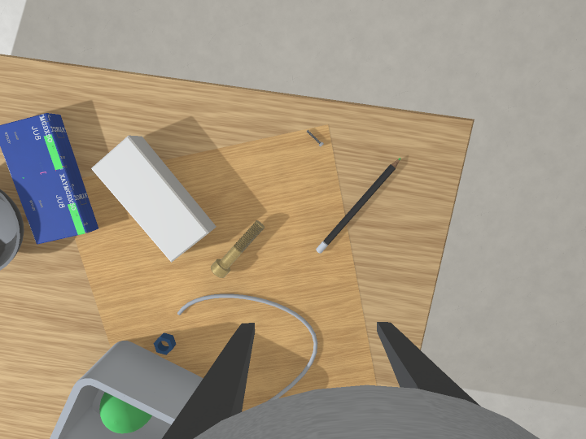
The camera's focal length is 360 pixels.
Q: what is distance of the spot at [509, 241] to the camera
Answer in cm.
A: 130.4
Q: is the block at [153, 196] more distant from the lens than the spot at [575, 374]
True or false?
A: False
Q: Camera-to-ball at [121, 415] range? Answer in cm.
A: 36.4
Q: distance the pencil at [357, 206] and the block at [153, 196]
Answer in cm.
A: 19.8
